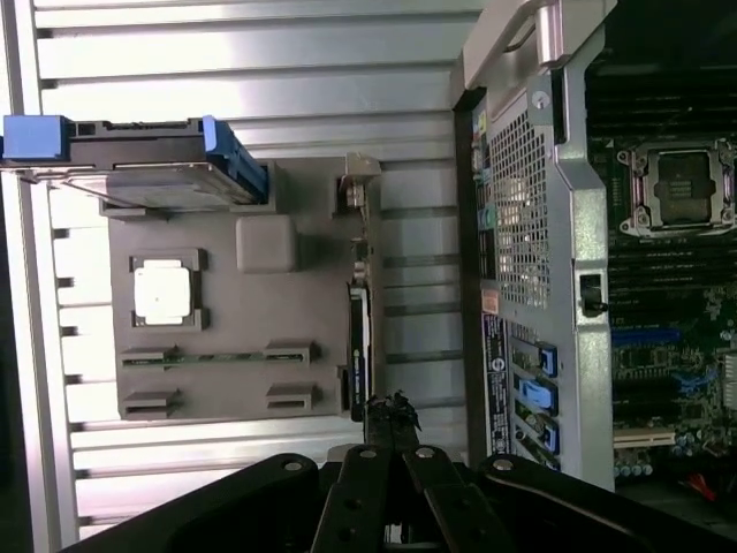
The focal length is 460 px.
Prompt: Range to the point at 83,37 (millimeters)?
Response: 360 mm

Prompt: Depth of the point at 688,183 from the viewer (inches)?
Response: 14.1 in

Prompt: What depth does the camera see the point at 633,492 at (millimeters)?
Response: 355 mm

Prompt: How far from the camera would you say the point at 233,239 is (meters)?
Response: 0.362 m

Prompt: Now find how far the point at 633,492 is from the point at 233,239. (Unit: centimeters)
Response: 37.7 cm

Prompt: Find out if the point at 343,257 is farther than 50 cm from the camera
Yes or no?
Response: no

